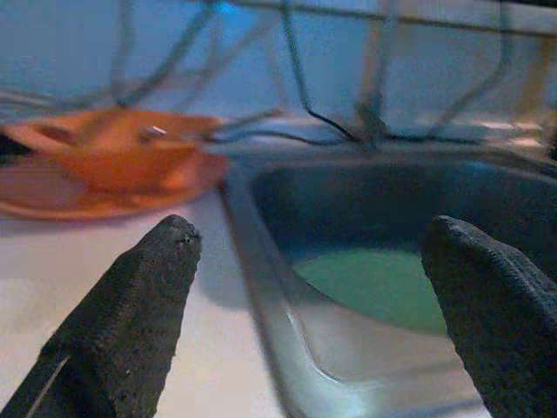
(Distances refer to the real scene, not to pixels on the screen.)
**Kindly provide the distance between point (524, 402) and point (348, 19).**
542 millimeters

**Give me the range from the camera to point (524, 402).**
64 millimeters

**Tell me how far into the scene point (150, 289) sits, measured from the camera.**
71 millimeters

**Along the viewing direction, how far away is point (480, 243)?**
79 millimeters

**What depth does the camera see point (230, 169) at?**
442 millimeters

